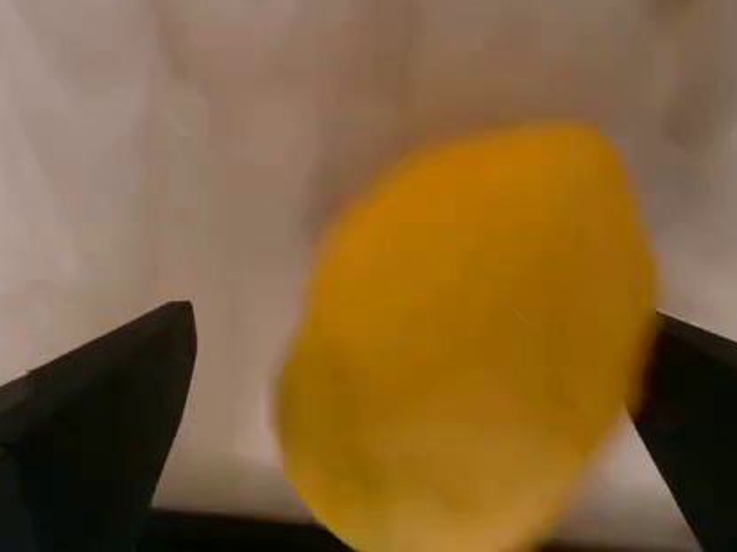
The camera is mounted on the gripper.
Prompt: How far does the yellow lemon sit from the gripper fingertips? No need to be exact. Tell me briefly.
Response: 3 centimeters.

